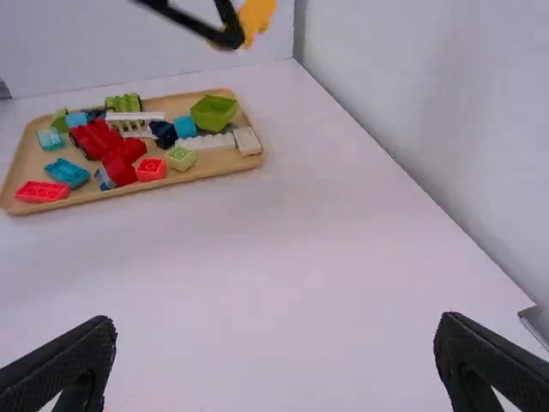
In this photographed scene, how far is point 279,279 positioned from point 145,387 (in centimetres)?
16.6

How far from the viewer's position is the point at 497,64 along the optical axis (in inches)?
14.41

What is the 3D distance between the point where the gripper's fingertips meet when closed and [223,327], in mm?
262

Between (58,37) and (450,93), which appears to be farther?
(58,37)

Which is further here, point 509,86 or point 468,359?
point 509,86

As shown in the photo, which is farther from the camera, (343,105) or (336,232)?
(343,105)

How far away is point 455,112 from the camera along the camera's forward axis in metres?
0.434

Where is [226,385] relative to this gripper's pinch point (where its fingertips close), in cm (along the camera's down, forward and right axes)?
(12.2, 20.4, -4.5)

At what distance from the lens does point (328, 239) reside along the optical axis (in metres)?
0.420

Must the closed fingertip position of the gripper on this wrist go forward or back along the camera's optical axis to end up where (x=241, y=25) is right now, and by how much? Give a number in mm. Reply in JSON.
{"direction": "forward", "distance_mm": 169}

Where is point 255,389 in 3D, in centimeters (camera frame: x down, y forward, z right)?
(15.9, 29.7, -1.8)

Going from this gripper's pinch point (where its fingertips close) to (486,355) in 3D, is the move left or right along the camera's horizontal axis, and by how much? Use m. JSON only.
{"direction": "right", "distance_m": 0.046}

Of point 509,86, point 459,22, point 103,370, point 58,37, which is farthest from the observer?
point 58,37

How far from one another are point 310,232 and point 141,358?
234 millimetres

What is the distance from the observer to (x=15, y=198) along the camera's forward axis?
46.9 cm

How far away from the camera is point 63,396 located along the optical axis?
3.20 inches

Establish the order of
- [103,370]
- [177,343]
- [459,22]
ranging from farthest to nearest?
[459,22] > [177,343] > [103,370]

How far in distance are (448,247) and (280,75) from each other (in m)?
0.545

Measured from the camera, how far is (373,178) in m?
0.505

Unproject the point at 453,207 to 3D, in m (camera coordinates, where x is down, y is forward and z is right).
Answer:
(-0.004, 0.471, 0.250)

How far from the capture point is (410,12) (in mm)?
468

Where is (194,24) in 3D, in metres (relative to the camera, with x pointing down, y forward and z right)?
(-0.135, 0.242, -0.059)

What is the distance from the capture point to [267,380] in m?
0.302

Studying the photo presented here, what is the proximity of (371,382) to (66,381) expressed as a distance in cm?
28.7

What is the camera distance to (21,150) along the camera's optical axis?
547 mm

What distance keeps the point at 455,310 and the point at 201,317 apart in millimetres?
267

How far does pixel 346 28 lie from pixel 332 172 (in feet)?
1.010
